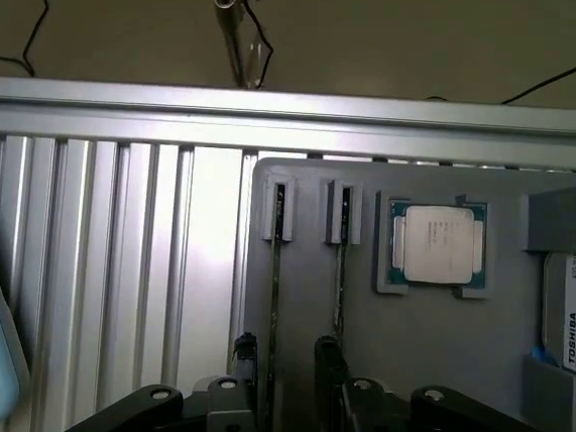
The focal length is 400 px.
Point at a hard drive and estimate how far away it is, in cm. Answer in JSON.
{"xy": [560, 323], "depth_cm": 20.5}
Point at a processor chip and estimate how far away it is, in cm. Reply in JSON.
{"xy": [438, 244], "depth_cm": 21.6}
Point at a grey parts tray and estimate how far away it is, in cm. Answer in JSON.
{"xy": [313, 288], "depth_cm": 23.1}
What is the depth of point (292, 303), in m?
0.23
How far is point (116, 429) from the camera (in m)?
0.09
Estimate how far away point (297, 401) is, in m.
0.23
